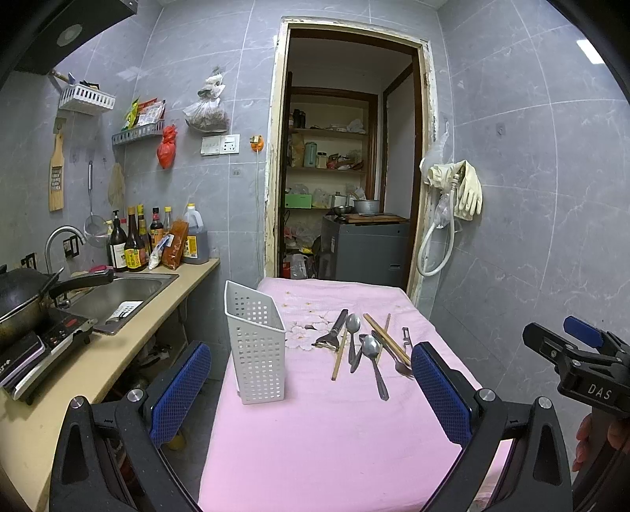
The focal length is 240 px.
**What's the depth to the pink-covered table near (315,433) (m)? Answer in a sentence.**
The pink-covered table near (315,433) lies at roughly 0.287m from the camera.

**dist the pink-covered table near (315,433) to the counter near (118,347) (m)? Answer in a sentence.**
A string stretched from the pink-covered table near (315,433) to the counter near (118,347) would measure 0.435m.

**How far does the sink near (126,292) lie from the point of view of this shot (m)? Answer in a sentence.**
The photo places the sink near (126,292) at a depth of 0.760m.

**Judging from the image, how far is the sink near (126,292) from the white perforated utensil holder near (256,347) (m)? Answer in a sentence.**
The straight-line distance between the sink near (126,292) and the white perforated utensil holder near (256,347) is 0.811m.

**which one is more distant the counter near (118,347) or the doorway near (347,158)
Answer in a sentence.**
Of the counter near (118,347) and the doorway near (347,158), the one farther from the camera is the doorway.

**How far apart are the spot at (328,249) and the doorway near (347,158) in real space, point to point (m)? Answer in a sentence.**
The doorway near (347,158) lies at a distance from the spot at (328,249) of about 1.099m.

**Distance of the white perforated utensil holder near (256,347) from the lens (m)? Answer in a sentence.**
From the lens, the white perforated utensil holder near (256,347) is about 0.296m away.

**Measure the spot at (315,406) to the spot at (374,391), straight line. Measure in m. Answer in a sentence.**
Going straight from the spot at (315,406) to the spot at (374,391) covers 0.107m.

